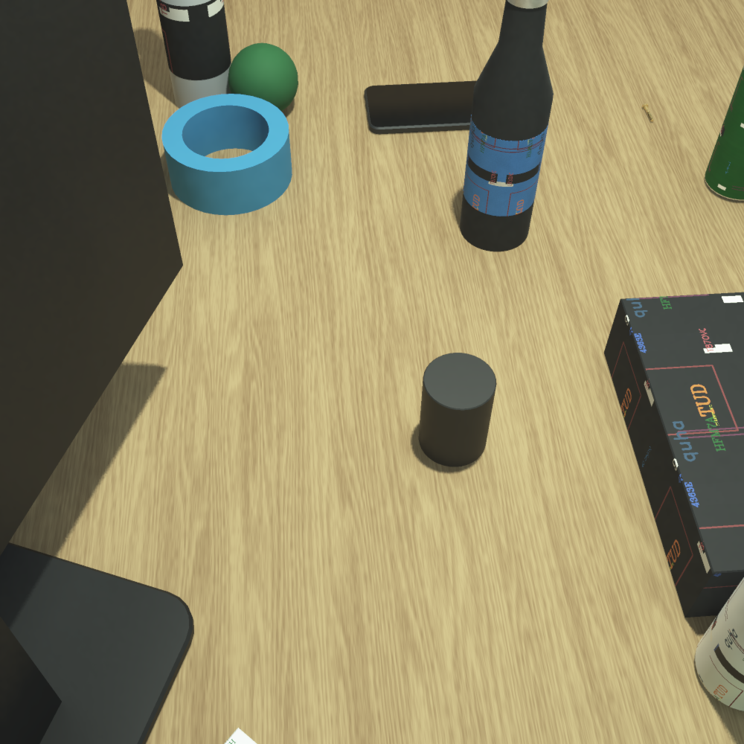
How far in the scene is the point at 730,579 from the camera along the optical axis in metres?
0.55

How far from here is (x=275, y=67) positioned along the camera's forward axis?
862 millimetres

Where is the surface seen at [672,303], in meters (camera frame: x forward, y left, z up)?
(0.672, -0.217, 0.050)

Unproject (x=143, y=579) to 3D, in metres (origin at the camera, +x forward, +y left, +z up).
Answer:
(0.602, 0.147, -0.134)

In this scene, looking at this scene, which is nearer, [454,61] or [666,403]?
[666,403]

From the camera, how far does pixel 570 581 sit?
0.60 metres

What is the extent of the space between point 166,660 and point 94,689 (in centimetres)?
4.4

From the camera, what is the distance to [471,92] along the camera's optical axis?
0.92 meters

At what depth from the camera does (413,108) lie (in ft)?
2.98

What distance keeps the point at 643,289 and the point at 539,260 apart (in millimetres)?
89

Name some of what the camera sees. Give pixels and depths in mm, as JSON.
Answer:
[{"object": "phone", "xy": [419, 107], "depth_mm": 908}, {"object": "cylinder", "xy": [456, 408], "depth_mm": 604}]

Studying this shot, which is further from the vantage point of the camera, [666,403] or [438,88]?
[438,88]

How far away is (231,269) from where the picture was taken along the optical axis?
77.9 centimetres

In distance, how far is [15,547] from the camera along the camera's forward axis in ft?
1.99

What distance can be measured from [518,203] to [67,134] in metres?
0.40

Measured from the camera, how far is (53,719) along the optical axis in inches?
21.11

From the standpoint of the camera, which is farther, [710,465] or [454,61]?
[454,61]

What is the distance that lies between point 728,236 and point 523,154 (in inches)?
8.60
